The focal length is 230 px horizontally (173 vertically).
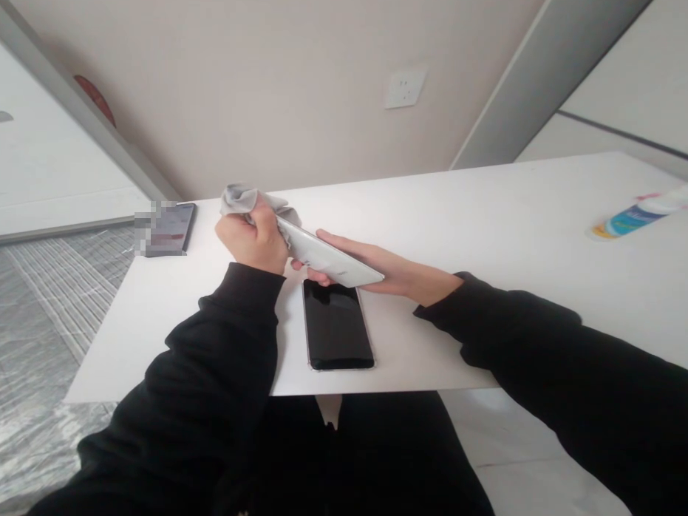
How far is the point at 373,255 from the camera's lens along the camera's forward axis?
23.9cm

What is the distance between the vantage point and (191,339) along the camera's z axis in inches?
7.64

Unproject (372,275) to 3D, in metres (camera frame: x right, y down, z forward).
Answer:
(0.026, 0.022, 0.238)

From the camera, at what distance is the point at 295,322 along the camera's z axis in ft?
0.932

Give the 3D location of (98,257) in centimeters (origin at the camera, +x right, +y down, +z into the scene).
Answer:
(-70.3, -0.2, 54.4)

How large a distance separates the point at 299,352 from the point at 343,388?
0.203 feet

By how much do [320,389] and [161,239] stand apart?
1.279ft

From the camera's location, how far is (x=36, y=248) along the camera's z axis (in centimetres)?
55.9

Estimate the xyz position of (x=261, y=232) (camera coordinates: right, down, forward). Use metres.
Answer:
(-0.075, -0.031, 0.203)

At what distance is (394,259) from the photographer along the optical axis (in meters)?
0.246

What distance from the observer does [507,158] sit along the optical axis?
2.597 feet

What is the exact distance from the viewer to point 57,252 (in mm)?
552

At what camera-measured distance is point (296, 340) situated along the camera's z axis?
0.882 feet

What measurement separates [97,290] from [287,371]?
1.983 feet

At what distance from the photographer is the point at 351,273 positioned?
250 mm

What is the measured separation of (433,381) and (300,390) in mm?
130
